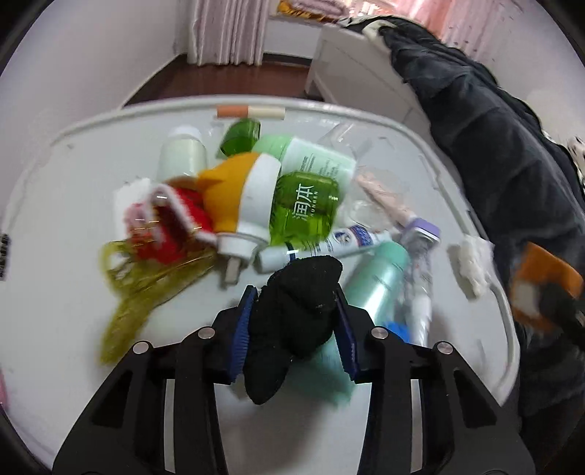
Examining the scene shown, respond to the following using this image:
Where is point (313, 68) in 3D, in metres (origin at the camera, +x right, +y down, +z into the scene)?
(0.109, -0.947, 0.999)

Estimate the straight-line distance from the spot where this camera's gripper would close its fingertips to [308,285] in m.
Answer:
0.032

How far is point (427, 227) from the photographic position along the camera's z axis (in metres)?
0.167

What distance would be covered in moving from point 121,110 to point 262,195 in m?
0.300

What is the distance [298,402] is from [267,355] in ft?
0.176

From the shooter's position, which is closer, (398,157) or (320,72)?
(398,157)

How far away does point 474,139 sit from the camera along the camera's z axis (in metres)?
0.236

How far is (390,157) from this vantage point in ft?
0.862

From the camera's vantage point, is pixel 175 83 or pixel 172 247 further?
pixel 175 83

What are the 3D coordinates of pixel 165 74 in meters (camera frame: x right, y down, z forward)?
(-0.844, -1.074, 1.002)

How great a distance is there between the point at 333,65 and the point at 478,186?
2.823ft

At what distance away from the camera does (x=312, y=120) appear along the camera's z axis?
0.267m

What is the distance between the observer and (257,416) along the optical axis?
10.0 cm

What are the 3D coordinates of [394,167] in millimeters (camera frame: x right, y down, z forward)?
(125, -87, 252)

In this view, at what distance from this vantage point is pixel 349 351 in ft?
0.246

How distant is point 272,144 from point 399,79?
0.470 metres

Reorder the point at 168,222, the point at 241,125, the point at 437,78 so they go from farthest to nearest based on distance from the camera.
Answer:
the point at 437,78, the point at 241,125, the point at 168,222

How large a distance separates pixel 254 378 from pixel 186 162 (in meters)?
0.142

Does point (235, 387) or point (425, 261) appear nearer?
point (235, 387)

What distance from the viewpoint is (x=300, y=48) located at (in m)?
1.313

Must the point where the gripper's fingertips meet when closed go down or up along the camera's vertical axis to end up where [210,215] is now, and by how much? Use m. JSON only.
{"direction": "up", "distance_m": 0.047}

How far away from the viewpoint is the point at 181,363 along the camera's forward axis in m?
0.059

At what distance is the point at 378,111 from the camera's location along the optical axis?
51.8cm

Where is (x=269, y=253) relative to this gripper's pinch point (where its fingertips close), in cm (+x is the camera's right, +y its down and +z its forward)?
(-1.5, -2.5, 1.0)

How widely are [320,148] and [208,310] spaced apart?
0.143 metres

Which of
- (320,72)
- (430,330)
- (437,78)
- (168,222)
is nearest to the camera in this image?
(168,222)

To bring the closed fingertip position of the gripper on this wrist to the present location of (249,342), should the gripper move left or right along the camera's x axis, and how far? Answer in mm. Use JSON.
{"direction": "left", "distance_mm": 20}
